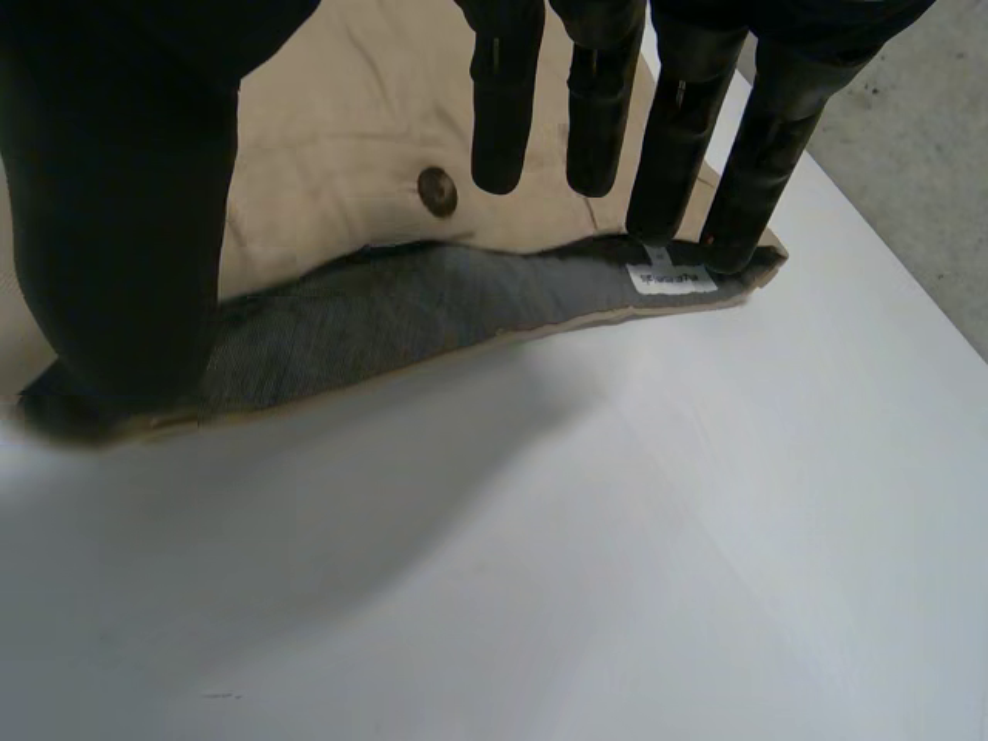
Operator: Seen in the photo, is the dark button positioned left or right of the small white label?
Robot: Left
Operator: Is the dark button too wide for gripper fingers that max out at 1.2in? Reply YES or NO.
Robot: NO
